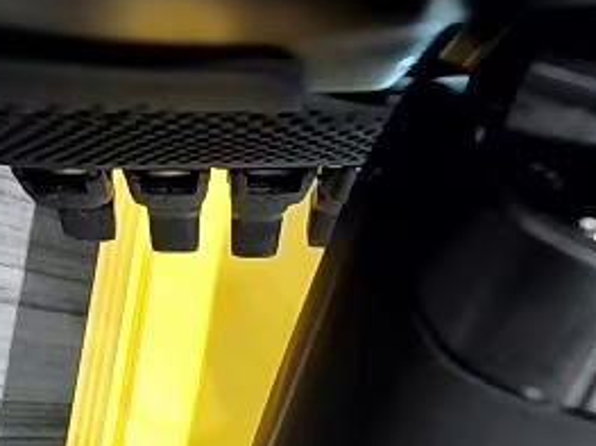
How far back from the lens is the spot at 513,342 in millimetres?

About 62 mm.

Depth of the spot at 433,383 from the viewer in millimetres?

About 65 mm.

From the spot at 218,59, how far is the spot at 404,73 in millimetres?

About 18 mm.

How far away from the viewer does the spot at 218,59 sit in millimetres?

About 64 mm.

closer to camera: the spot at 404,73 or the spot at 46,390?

The spot at 404,73.

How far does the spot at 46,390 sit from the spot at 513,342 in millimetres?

About 699 mm.

